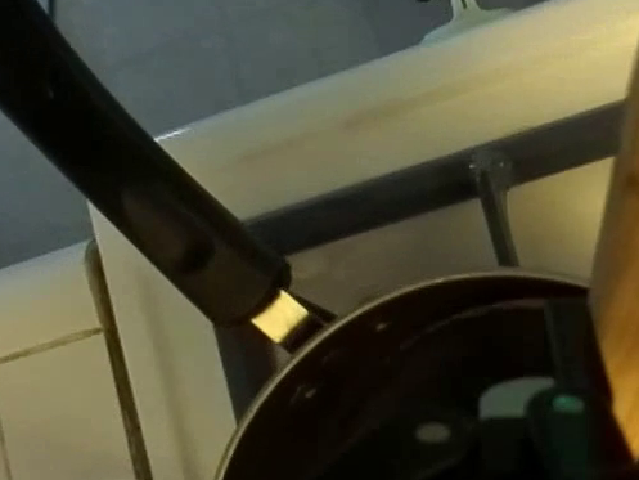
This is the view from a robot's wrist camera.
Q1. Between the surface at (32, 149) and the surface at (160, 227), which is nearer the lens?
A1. surface at (160, 227)

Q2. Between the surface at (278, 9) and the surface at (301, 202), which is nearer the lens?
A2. surface at (301, 202)

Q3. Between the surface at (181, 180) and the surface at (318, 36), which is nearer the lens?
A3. surface at (181, 180)

